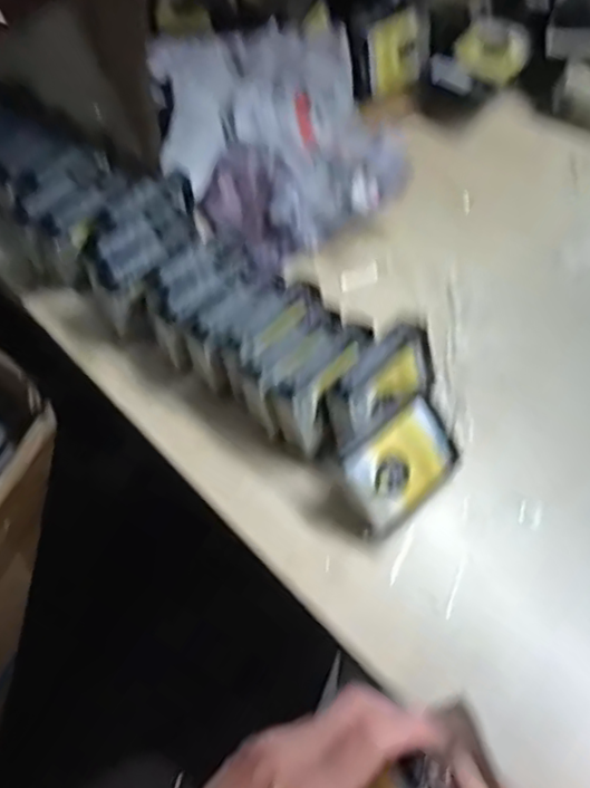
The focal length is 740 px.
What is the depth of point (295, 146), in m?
0.53
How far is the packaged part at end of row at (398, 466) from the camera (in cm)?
43.1
